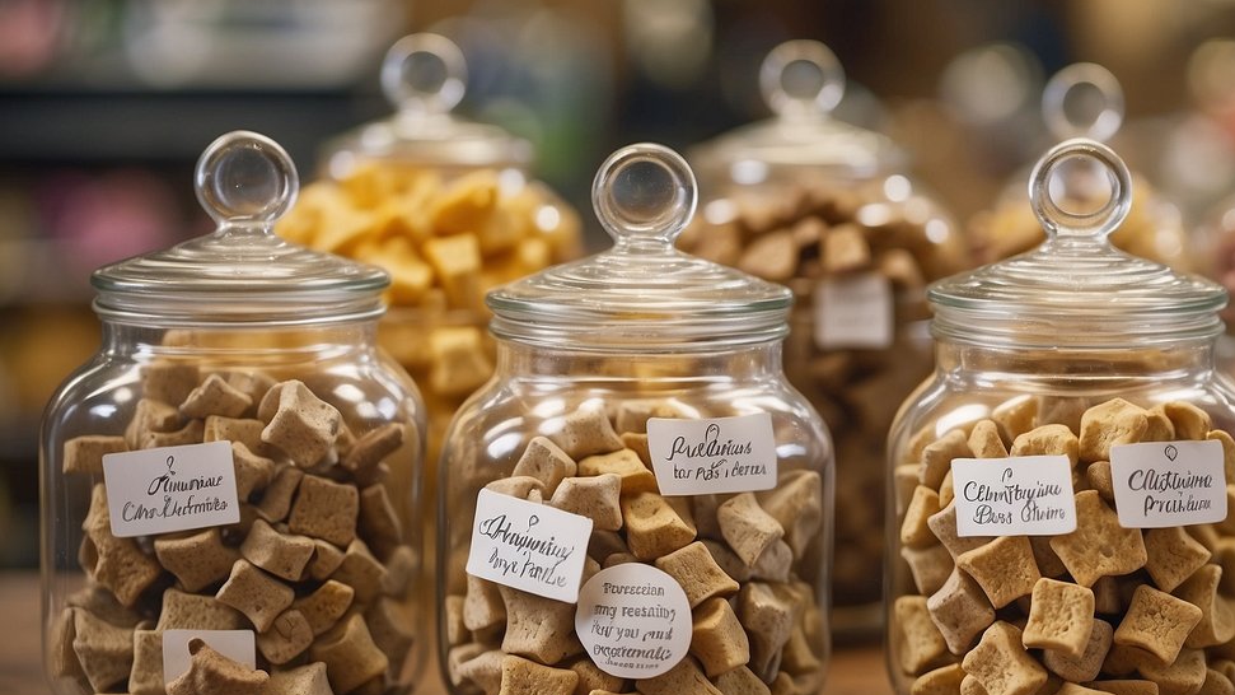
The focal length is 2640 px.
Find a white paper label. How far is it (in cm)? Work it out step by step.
Location: (172, 488)
Edge pixels: (107, 497), (234, 481)
Size in the image = √((234 - 107)² + (497 - 481)²) = 128 px
Real size ≈ 5.1 cm
Depth = focal length × real size / size in the image = 2640 × 5.1 / 128 = 105.2 cm
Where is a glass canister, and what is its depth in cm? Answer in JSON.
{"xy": [1075, 502], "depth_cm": 103.0}
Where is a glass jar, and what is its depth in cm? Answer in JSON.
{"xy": [234, 488], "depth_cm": 104.1}
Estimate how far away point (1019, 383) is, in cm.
107.8
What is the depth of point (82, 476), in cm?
106.9
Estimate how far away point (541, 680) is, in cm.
103.9
